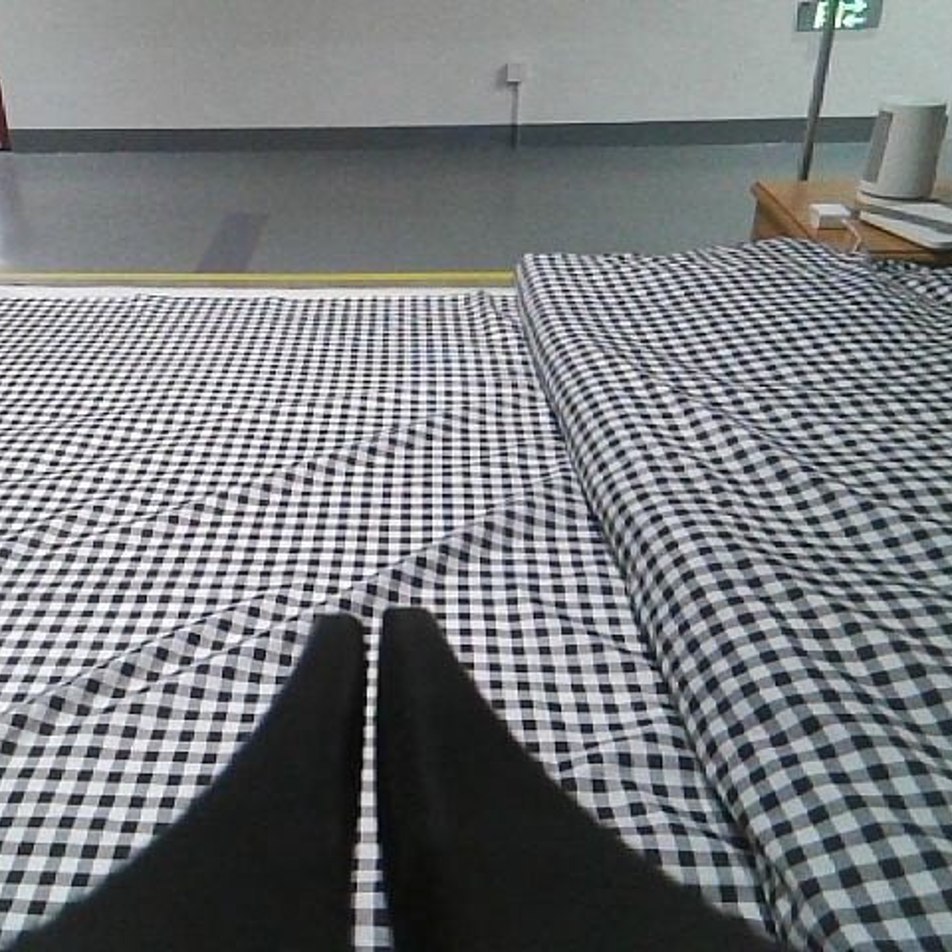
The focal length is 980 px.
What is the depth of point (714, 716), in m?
0.652
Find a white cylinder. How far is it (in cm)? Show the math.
Position in the image: (907, 137)
Opposite edges: (894, 197), (915, 100)
Span in pixels = sqrt((915 - 894)^2 + (197 - 100)^2) = 99 px
Real span ≈ 17.7 cm
Depth = focal length * real span / span in pixels = 980 * 17.7 / 99 = 175.2 cm
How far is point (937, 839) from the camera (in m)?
0.522
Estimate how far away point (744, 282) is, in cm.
127.3
